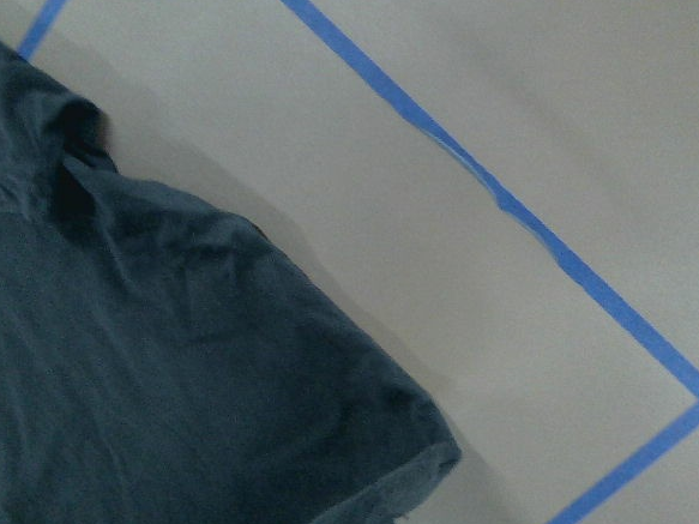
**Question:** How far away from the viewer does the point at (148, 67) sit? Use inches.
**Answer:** 12.3

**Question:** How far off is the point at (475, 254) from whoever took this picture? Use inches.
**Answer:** 11.5

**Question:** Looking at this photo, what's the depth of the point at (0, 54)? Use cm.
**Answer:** 31.0

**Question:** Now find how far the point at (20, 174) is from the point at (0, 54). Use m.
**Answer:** 0.069

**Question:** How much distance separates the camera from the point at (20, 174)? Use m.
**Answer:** 0.306

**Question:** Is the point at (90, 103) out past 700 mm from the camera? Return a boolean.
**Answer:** False

